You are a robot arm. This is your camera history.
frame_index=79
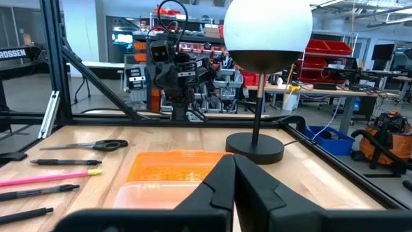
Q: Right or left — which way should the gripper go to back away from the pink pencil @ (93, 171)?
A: Right.
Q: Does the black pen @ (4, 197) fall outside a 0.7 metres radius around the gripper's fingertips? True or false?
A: False.
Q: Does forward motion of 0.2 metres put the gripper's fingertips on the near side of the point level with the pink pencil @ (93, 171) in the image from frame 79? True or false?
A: True.
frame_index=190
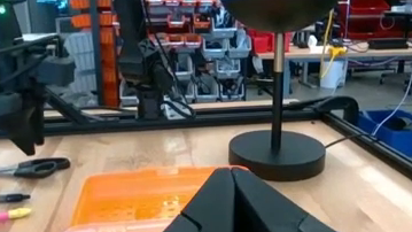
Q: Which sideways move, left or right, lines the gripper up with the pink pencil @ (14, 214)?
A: Left.
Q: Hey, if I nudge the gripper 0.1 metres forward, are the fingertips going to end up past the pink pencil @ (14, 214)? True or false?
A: False.
